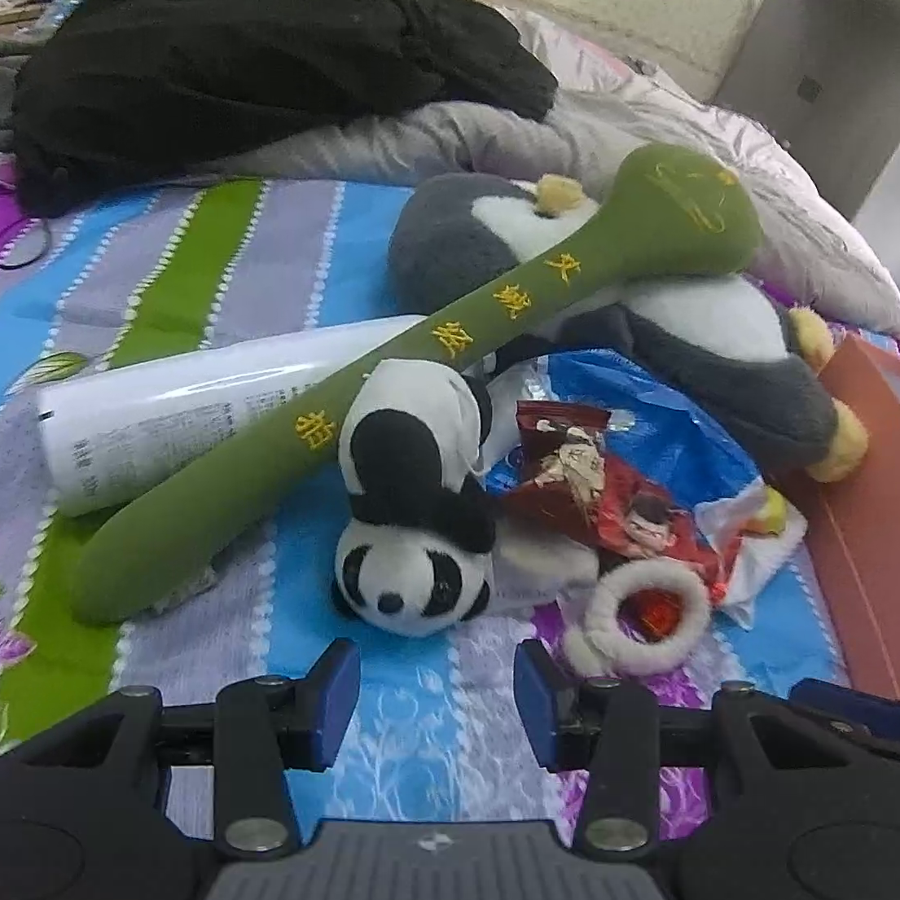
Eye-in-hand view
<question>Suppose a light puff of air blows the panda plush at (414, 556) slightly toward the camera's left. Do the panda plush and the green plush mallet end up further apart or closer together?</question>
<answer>further apart</answer>
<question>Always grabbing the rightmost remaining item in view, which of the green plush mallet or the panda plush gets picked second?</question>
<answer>the panda plush</answer>
